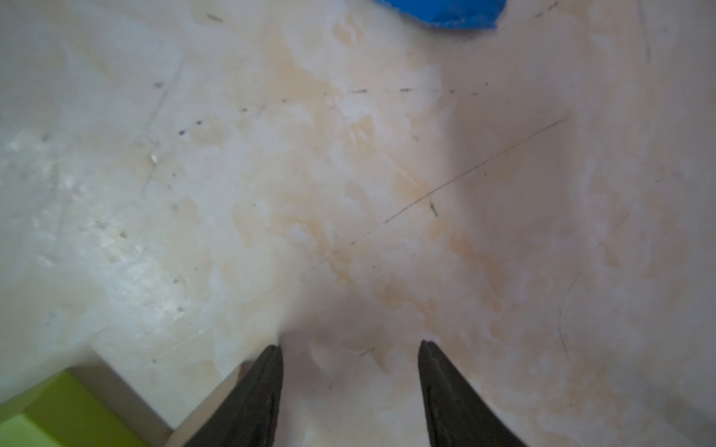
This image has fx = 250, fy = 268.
If you want to line up with the green block located at 56,415, is it a left or a right move?
Answer: Left
how far away is the green block located at 56,415 from the camera in this shot
A rough figure will do.
Answer: Approximately 8 centimetres
